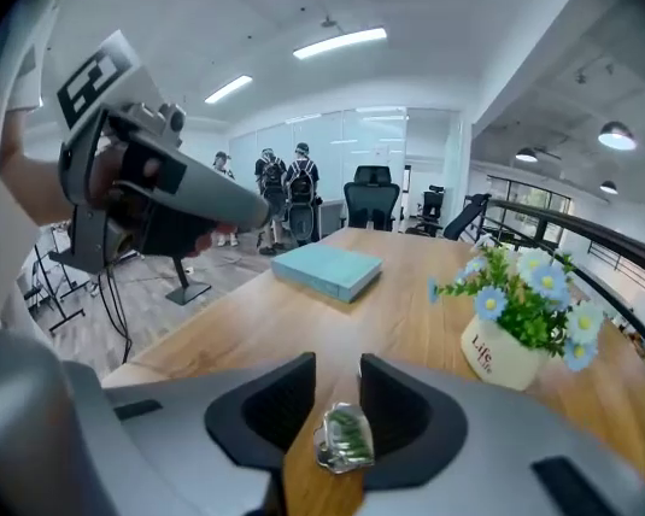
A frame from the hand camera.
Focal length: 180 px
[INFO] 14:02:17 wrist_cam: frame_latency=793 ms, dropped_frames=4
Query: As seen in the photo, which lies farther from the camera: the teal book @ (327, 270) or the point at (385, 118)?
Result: point at (385, 118)
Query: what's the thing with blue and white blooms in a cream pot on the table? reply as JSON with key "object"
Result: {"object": "potted flowers"}
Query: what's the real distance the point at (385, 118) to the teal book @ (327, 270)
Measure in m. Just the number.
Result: 3.353
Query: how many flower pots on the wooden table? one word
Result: One
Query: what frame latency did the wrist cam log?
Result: The wrist cam logged a frame latency of 793 ms.
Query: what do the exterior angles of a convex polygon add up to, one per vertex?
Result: They always add up to 360 degrees.
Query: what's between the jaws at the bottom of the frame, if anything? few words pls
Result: a small shiny, silvery object
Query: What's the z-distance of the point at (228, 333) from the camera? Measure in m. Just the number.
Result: 0.273
